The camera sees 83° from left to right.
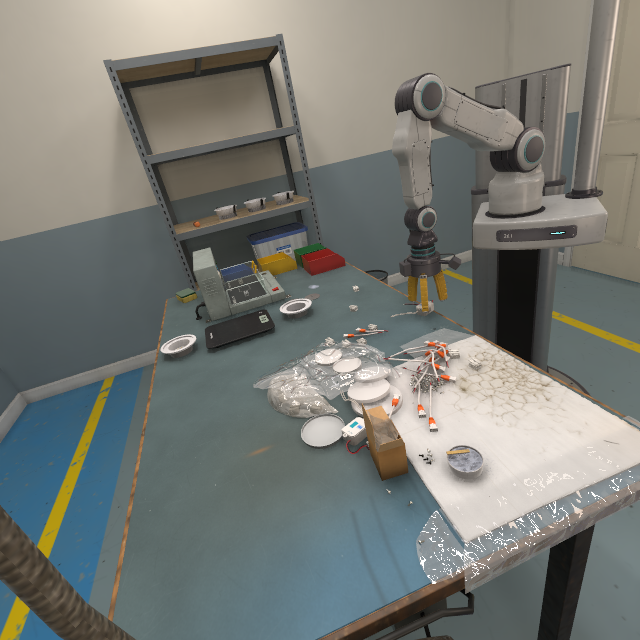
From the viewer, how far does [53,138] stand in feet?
6.95

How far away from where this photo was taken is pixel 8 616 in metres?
1.27

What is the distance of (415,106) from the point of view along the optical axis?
2.574 ft

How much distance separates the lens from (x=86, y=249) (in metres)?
2.38

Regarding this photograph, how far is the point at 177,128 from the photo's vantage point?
2.29m

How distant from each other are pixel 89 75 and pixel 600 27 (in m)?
2.43

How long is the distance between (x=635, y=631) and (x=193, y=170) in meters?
2.86

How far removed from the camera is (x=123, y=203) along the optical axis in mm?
2349

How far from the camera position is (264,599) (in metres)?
0.46

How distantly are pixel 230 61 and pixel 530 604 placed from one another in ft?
9.36

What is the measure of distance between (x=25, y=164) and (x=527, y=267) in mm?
2705

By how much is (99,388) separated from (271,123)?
223.0 cm

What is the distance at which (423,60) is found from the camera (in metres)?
2.62

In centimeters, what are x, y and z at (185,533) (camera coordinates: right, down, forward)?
(-21.1, 33.5, 56.6)

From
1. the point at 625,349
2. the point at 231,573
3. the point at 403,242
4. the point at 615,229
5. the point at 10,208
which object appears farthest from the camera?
the point at 403,242

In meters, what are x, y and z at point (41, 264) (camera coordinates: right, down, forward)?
(-1.800, -0.359, 2.328)

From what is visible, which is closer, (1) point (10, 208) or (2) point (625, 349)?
(2) point (625, 349)

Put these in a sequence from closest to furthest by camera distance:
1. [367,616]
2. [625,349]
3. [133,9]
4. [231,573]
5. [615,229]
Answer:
[367,616] < [231,573] < [625,349] < [133,9] < [615,229]

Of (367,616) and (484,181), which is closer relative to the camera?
(367,616)

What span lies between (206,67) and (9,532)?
2622mm

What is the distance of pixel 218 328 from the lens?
1.20m

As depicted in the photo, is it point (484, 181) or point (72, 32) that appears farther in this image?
point (72, 32)

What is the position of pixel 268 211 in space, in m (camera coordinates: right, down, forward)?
(-0.317, -0.667, 2.214)
